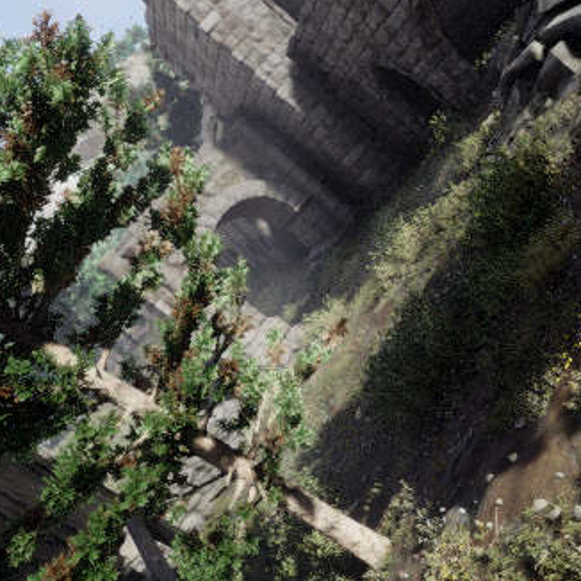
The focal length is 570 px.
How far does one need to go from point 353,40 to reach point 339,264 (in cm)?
682

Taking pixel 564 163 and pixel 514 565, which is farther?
pixel 564 163

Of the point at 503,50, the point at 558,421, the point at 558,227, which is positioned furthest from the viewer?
the point at 503,50

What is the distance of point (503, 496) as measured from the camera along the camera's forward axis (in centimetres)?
523

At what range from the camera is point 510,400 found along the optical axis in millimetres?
5816

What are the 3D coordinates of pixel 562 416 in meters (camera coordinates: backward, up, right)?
(-4.91, -1.10, 2.40)

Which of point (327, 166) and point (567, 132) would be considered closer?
point (567, 132)

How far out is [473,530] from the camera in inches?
214

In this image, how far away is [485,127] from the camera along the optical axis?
11703 millimetres

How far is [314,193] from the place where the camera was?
1980 centimetres

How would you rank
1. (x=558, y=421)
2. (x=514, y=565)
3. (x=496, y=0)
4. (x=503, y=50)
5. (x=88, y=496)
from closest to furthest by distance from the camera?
(x=514, y=565) < (x=558, y=421) < (x=88, y=496) < (x=503, y=50) < (x=496, y=0)

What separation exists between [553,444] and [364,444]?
500cm

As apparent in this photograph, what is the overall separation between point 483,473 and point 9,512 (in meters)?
7.16

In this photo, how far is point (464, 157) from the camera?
1212 centimetres

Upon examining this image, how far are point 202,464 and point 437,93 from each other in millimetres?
12174

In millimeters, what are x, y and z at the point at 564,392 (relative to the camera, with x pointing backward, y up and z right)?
(-5062, -926, 2490)

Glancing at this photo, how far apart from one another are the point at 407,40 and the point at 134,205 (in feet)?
29.9

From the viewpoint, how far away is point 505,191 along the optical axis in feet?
28.2

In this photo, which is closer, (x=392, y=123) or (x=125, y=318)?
(x=125, y=318)

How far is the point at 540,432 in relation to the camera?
16.9ft

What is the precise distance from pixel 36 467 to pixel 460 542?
28.7ft

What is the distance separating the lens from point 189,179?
5637mm

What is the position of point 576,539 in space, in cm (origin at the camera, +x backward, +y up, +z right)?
(-416, -185, 214)
